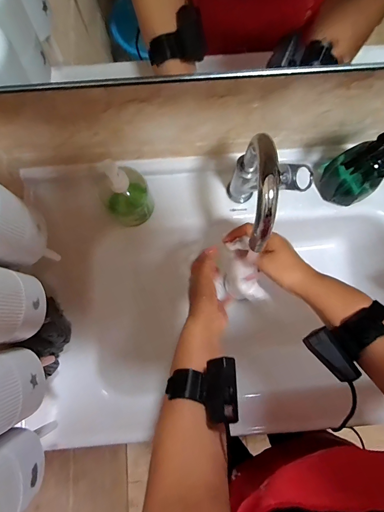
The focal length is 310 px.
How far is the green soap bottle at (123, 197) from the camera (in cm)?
50.2
